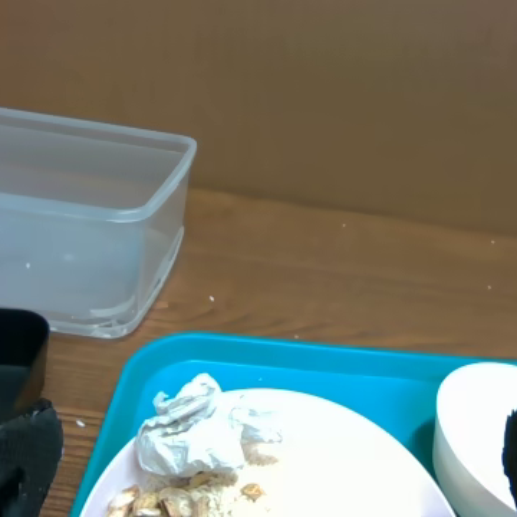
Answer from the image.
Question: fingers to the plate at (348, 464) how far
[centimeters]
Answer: About 20.4cm from the plate at (348, 464).

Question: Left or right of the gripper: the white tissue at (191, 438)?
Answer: Left, no doubt.

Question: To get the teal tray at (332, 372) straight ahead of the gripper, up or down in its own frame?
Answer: Go down.

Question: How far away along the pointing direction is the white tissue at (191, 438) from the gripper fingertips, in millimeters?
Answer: The white tissue at (191, 438) is 99mm ahead.

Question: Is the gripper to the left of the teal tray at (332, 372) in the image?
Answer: Yes

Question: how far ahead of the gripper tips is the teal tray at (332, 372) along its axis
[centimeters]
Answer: It's 20.5cm.

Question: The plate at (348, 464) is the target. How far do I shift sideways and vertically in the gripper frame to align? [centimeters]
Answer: Go 3.8cm to the right and 15.8cm down.

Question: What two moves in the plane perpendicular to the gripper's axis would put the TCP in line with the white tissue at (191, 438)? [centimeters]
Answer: Shift 4.6cm to the left and 11.1cm down.

